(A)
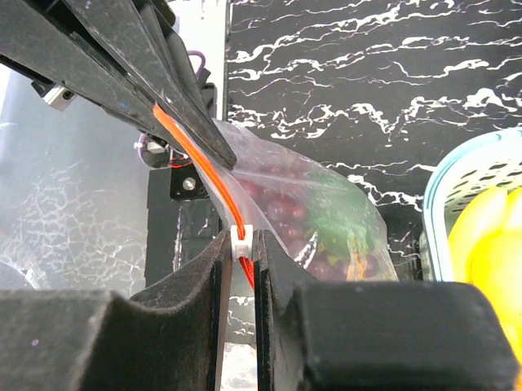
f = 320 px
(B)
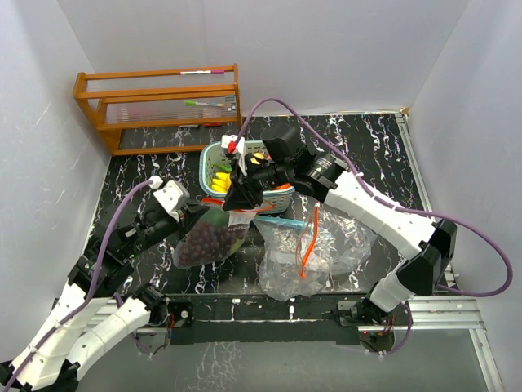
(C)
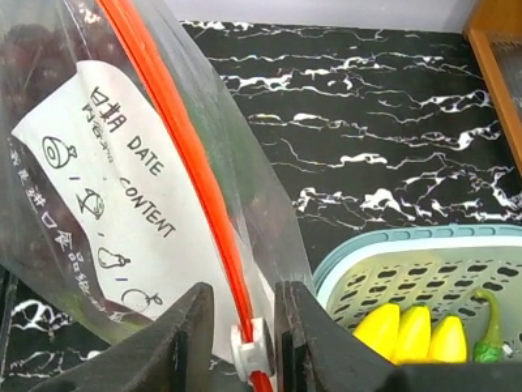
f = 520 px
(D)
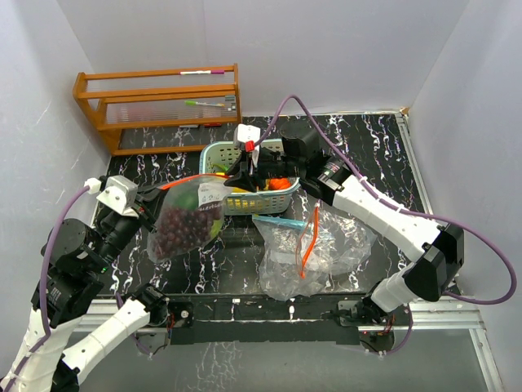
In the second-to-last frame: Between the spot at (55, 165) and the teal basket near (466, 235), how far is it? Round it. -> approximately 10 inches
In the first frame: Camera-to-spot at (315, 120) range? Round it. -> approximately 19 inches
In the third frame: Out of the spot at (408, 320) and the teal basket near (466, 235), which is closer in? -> the teal basket near (466, 235)
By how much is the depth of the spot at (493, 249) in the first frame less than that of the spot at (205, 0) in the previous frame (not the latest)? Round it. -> 15 inches
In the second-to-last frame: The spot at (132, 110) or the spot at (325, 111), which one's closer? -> the spot at (132, 110)
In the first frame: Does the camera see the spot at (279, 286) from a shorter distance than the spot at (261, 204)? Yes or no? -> yes
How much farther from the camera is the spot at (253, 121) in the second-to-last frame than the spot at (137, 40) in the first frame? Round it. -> 19 inches
